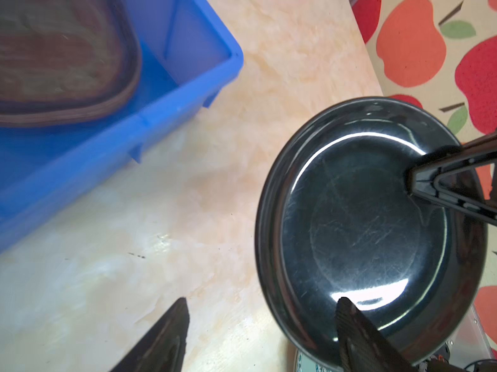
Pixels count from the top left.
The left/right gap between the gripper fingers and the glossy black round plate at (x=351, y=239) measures 5.9 cm right.
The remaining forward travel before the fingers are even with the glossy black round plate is 4.7 cm.
